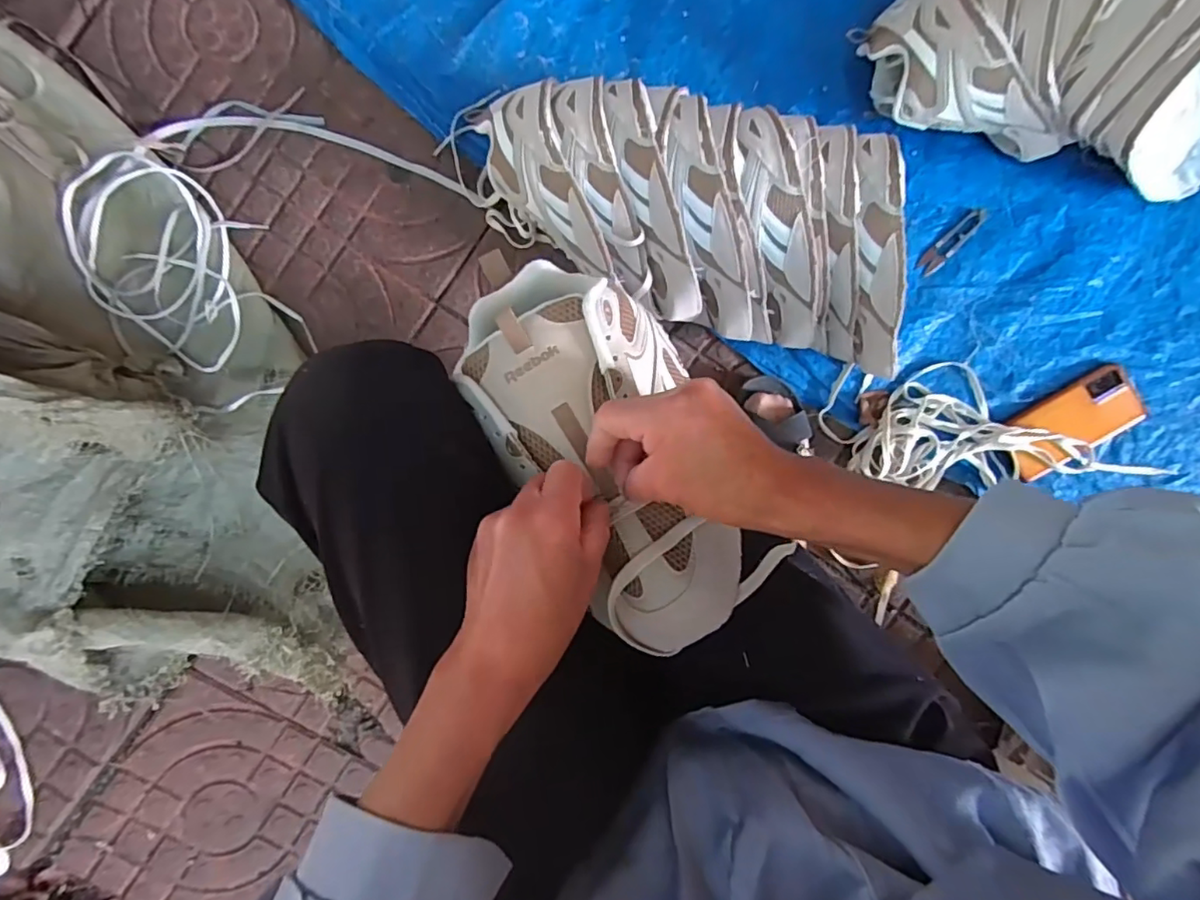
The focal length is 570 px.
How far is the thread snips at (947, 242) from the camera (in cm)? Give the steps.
Edge pixels: (920, 273), (985, 209)
Real size across the view ~ 10.8 cm
Apparent size = sqrt((985 - 920)**2 + (273 - 209)**2) = 91 px
Depth = focal length * real size / apparent size = 570 * 10.8 / 91 = 67.6 cm
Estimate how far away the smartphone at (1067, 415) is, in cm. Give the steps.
Edge pixels: (1014, 457), (1136, 389)
Real size across the view ~ 16.3 cm
Apparent size = sqrt((1136 - 1014)**2 + (457 - 389)**2) = 140 px
Depth = focal length * real size / apparent size = 570 * 16.3 / 140 = 66.4 cm
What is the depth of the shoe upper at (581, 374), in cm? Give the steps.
Edge pixels: (512, 279), (722, 625)
Real size across the view ~ 24.6 cm
Apparent size = sqrt((722 - 512)**2 + (625 - 279)**2) = 405 px
Depth = focal length * real size / apparent size = 570 * 24.6 / 405 = 34.6 cm
